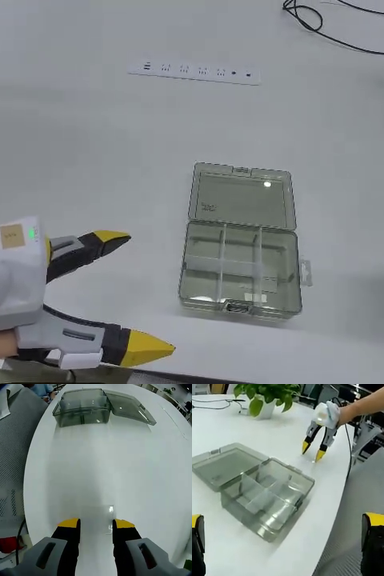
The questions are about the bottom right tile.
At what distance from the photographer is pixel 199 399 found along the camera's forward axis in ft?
2.38

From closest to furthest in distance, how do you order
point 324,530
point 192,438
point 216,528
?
point 216,528, point 324,530, point 192,438

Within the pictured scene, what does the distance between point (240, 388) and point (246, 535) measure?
66.4 cm

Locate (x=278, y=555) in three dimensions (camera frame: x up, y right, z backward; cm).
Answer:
(-11.9, -1.3, -20.3)

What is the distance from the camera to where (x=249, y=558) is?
18.4 centimetres

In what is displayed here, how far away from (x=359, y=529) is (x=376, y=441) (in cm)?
281.2

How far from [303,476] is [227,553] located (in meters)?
0.22

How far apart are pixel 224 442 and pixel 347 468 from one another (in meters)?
0.45

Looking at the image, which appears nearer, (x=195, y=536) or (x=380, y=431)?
(x=195, y=536)

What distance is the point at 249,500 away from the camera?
27.1 centimetres

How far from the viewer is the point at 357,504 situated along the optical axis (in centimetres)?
32.4

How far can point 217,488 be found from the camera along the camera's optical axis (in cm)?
22.2

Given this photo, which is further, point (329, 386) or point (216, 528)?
point (329, 386)

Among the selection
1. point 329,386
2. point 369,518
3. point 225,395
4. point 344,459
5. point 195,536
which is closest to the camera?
point 195,536

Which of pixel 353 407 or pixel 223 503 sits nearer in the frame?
pixel 223 503

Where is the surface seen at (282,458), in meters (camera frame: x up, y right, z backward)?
(0.066, -0.016, -0.441)

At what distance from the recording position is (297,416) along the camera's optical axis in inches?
39.30

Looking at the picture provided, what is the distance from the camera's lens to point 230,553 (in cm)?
18.0

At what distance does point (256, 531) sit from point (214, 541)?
0.07 meters

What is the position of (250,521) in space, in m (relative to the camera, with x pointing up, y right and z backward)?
(-0.066, -0.058, -0.214)

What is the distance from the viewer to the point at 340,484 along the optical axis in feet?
1.37

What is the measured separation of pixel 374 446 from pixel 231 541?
3003 mm

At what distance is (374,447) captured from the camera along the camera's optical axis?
8.123 feet
